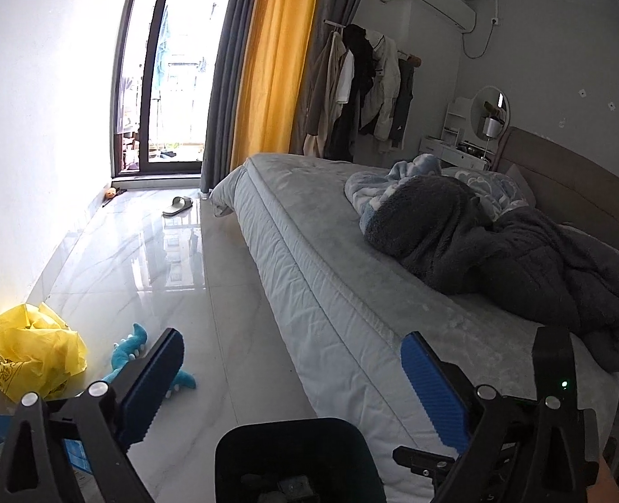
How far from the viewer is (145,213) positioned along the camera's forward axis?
1.439 m

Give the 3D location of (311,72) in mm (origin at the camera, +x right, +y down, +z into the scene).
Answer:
(30, -1206, 1593)

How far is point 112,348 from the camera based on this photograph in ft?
2.138

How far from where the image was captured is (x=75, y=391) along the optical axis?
0.477 metres

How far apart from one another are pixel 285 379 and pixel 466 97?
2.915 meters

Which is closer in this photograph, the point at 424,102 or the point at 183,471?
the point at 183,471

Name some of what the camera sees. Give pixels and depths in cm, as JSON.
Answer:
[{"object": "dark grey fleece blanket", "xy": [496, 245], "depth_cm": 39.9}]

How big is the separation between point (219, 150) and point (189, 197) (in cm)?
37.3

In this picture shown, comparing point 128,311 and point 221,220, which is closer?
point 128,311

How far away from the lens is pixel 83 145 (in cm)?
107.6

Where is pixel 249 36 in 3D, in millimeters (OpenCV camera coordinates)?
(-353, -1376, 1352)

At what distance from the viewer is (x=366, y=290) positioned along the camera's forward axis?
429 millimetres

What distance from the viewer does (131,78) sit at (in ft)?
4.789

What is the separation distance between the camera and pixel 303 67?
5.393 ft

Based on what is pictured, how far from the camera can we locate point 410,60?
1.808 metres

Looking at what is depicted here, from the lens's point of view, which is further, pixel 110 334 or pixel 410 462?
pixel 110 334

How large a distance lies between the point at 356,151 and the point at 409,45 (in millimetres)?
1185

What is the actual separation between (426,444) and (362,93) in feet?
6.627
